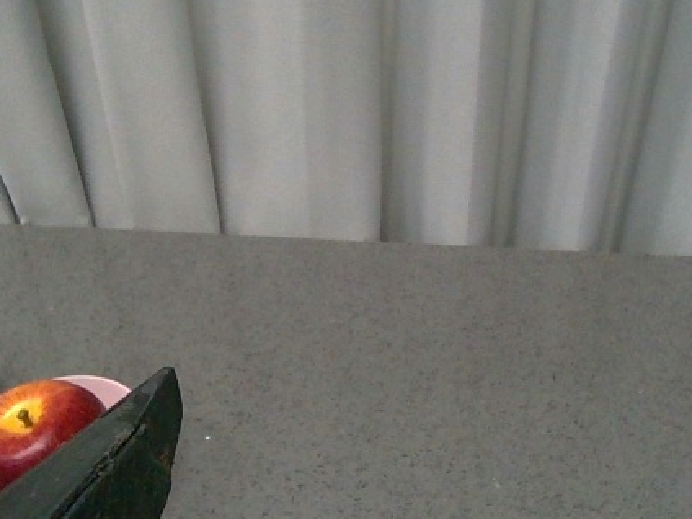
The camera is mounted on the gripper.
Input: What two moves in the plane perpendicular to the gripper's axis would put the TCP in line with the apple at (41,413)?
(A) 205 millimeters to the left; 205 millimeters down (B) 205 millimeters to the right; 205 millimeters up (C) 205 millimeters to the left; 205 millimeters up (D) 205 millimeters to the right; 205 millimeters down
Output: A
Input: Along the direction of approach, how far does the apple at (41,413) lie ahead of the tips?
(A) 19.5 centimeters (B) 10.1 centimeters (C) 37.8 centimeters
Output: A
